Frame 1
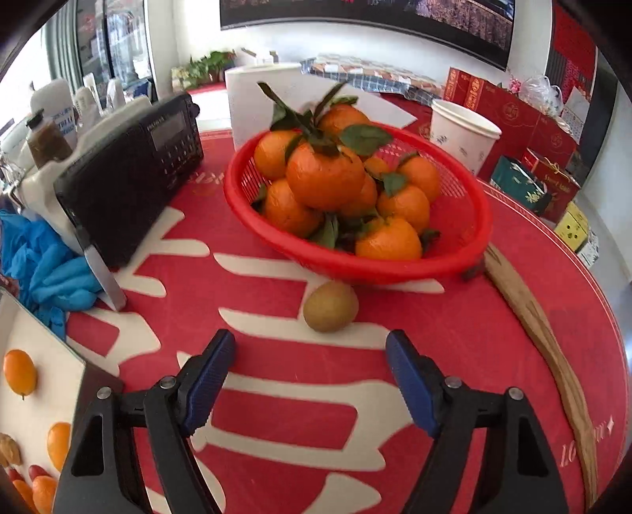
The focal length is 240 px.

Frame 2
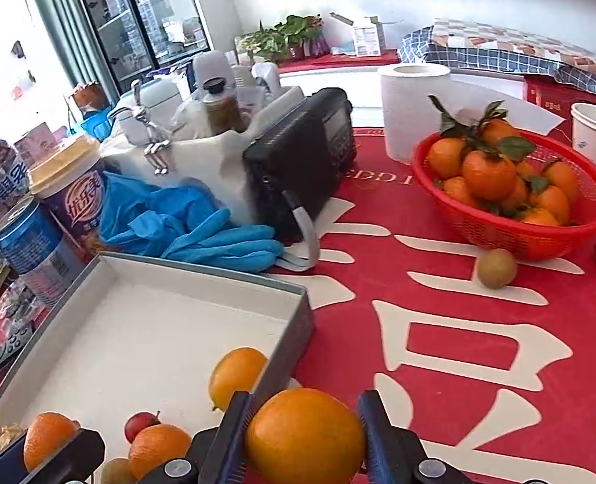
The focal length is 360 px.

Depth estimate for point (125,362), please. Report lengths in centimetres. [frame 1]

10.7 cm, roughly.

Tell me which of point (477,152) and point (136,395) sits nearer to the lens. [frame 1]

Going with point (136,395).

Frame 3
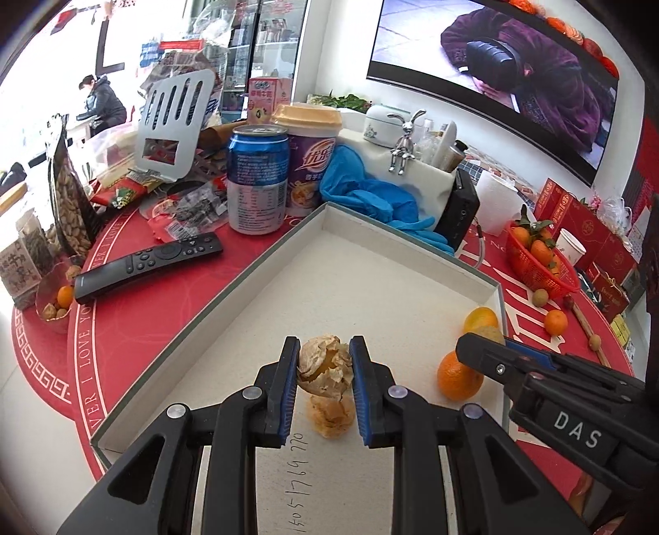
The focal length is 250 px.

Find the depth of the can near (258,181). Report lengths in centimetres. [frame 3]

It's about 21.8 cm away.

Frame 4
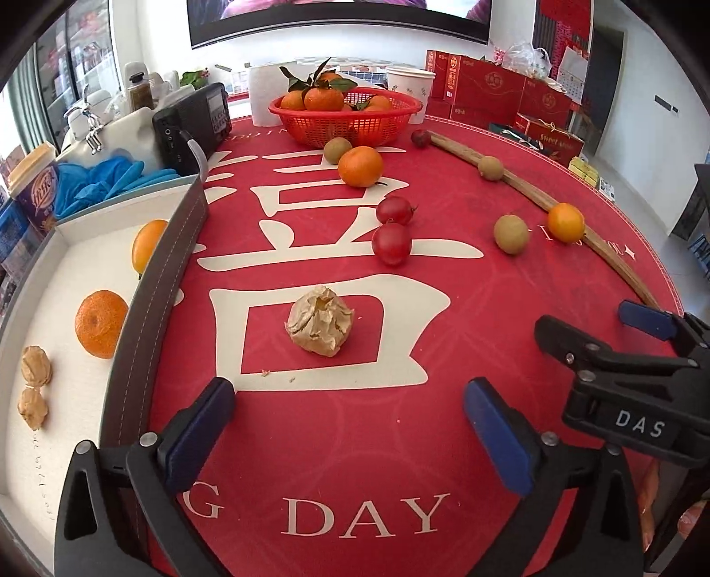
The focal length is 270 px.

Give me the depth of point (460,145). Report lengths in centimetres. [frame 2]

Around 25.5 cm.

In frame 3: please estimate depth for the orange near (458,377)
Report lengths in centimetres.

Estimated at 14.2 cm.

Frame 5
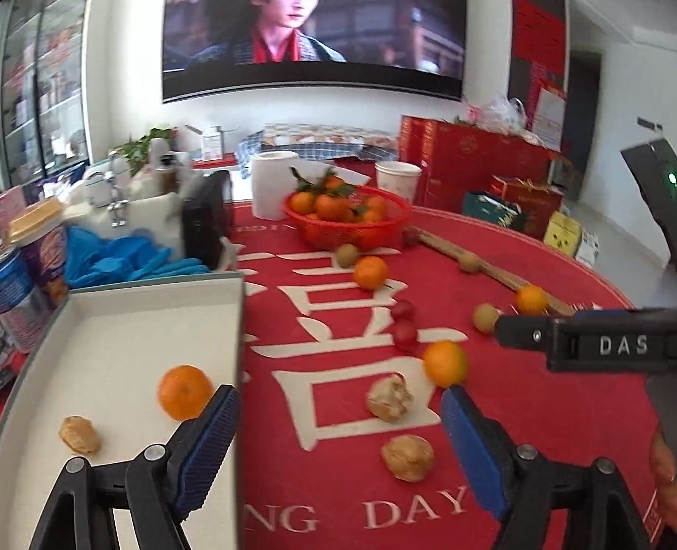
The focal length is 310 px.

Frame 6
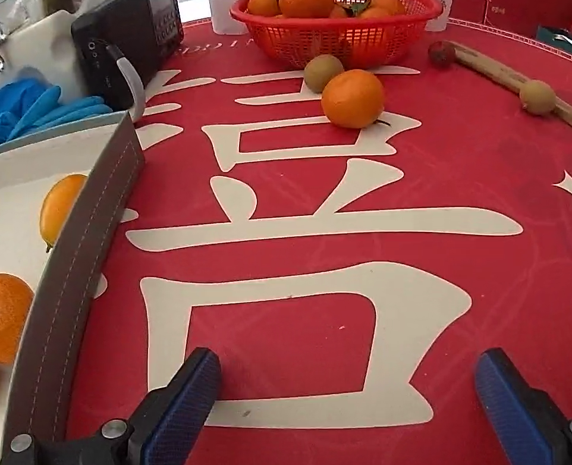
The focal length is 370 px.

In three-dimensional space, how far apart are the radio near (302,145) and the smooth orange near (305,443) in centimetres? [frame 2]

Estimated: 23.0 cm.

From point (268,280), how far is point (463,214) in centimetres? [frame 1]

My estimate is 13.8 cm.

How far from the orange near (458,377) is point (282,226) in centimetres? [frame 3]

roughly 23.5 cm

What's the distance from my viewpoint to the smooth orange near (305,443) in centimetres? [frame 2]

It's 8.2 cm away.

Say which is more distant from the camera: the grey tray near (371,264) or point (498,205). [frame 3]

Point (498,205) lies farther out.

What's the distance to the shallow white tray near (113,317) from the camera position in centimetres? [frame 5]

25.6 cm, roughly.

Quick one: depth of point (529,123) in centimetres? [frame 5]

Roughly 185.4 cm.

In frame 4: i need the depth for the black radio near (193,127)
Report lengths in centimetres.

It's roughly 20.9 cm from the lens.

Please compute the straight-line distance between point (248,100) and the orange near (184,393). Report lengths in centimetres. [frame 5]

About 189.9 cm apart.

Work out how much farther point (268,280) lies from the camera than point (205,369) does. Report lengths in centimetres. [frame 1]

6.5 cm, approximately.

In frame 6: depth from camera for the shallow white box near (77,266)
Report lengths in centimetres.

It's roughly 13.6 cm from the lens.

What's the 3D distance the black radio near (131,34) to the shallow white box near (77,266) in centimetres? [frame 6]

Roughly 20.8 cm.

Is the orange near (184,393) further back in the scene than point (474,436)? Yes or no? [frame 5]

yes

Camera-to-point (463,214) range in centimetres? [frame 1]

Depth: 14.0 cm.

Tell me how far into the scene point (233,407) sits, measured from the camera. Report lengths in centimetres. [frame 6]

11.2 cm or so.

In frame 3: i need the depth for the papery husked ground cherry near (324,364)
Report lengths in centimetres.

9.7 cm from the camera.

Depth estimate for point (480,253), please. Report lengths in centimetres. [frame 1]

I'd say 9.8 cm.

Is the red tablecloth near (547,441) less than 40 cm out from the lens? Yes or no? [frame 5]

yes

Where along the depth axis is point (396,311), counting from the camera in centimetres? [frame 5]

I'd say 26.8 cm.

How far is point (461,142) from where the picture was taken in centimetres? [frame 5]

I'd estimate 135.0 cm.

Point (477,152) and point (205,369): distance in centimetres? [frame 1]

My estimate is 24.7 cm.

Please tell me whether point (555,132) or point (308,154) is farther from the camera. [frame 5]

Point (555,132) is further away.

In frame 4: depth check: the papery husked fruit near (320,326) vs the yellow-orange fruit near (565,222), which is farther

The yellow-orange fruit is further.

